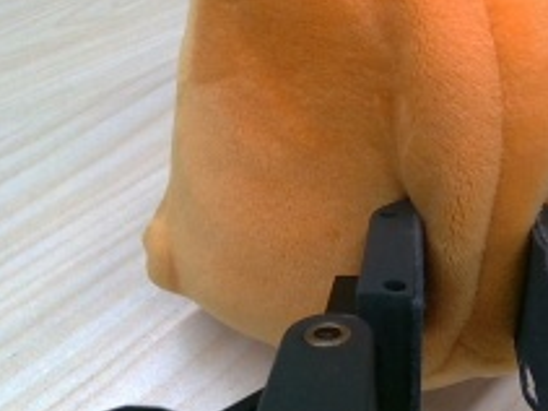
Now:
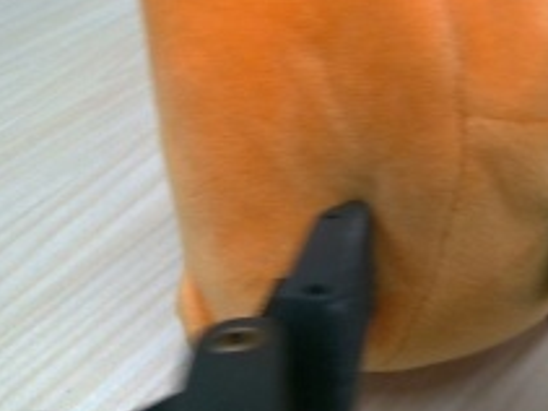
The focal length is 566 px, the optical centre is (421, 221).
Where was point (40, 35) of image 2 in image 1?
out of view
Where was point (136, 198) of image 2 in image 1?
[94, 158]
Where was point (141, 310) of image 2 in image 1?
[99, 276]
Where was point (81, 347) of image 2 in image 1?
[30, 309]
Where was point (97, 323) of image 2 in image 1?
[48, 286]
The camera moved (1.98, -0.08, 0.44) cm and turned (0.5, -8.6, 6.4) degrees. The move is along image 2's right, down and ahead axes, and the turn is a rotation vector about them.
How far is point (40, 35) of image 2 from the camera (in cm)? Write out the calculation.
Same point in image 1: out of view, so can't triangulate
Depth ≈ 30.5 cm
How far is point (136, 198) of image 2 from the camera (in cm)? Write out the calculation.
Same point in image 1: (94, 158)
Lens distortion: small
With the camera's turn undone = (94, 158) rotated by (-0.5, 8.6, -6.4) degrees = (195, 197)
Shift in x = 195 - 136 = 59 px
Pixels from centre = 195 - 421 = -226 px
Depth = (focal length · move right - pixels from centre · move ahead) / shift = (566 · 1.98 - (-226) · 0.44) / 59 = (1120.68 - (-99.44)) / 59 = 1220.12 / 59 = 20.7 cm
